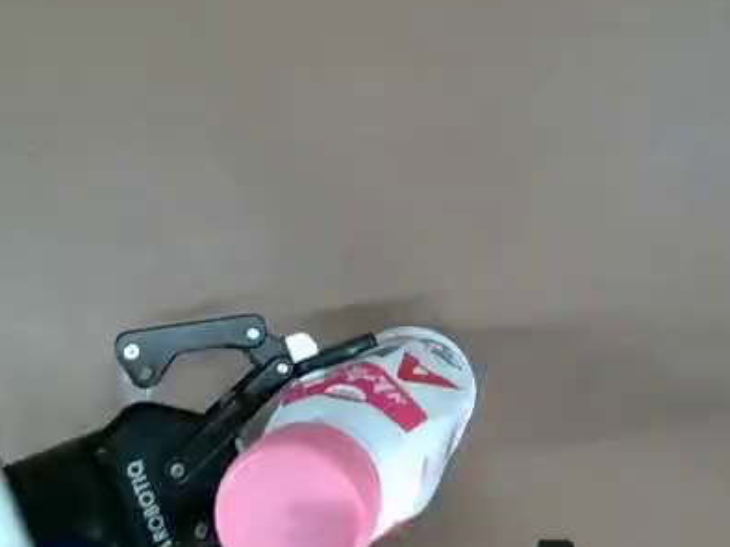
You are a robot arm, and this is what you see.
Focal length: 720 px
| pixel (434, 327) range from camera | 36cm |
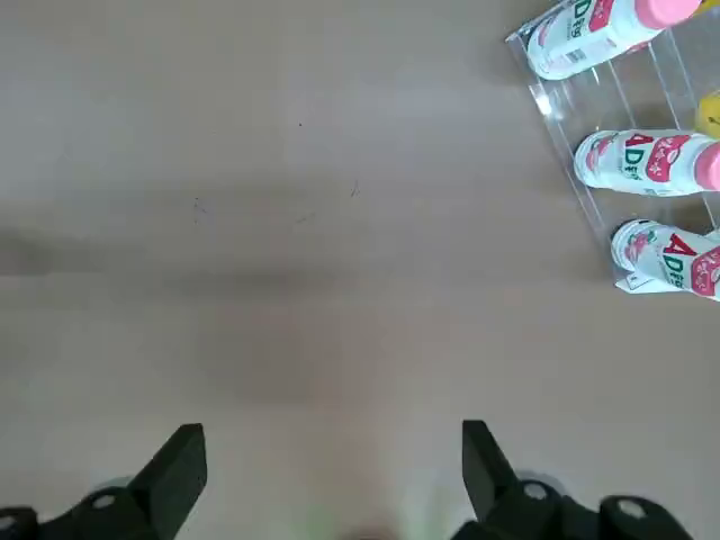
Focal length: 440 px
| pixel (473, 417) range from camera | 63cm |
